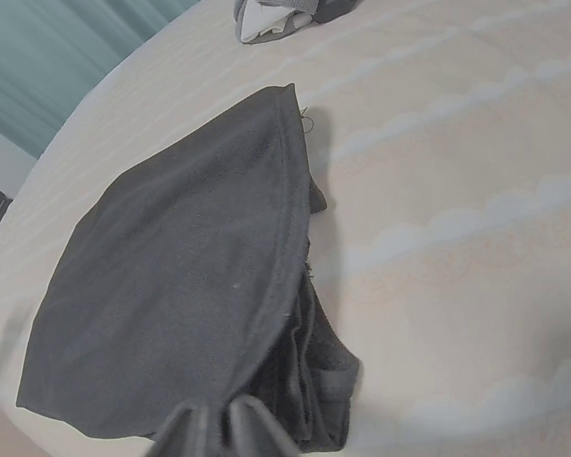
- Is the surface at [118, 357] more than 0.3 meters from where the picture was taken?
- no
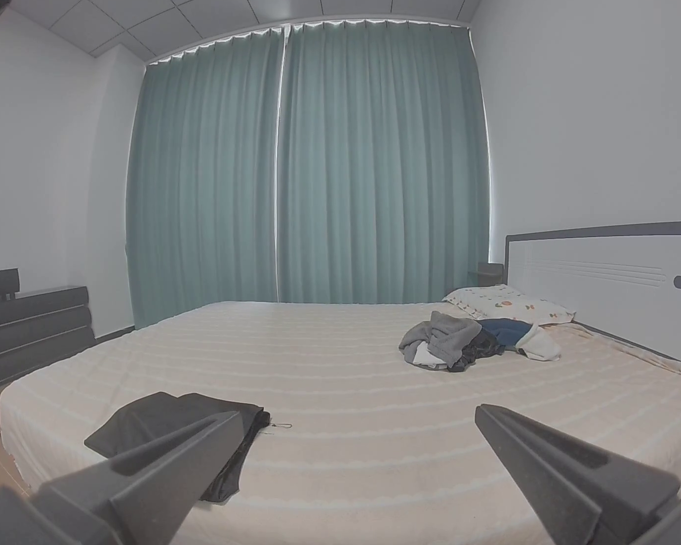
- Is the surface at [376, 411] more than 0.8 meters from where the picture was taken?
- no
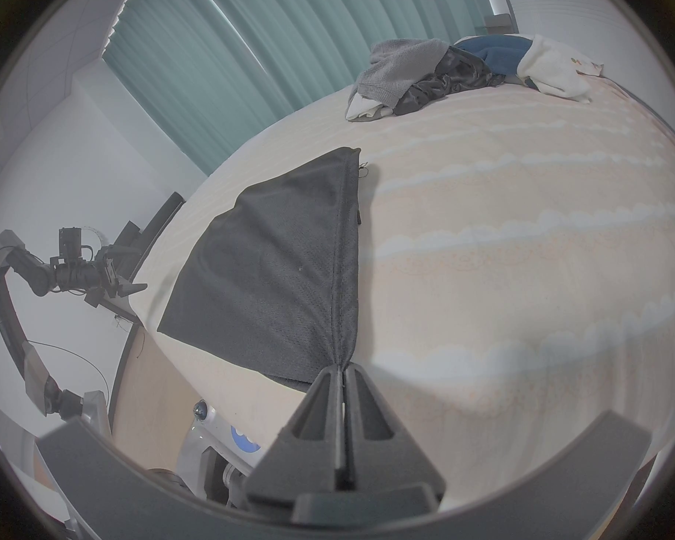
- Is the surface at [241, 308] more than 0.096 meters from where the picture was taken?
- yes
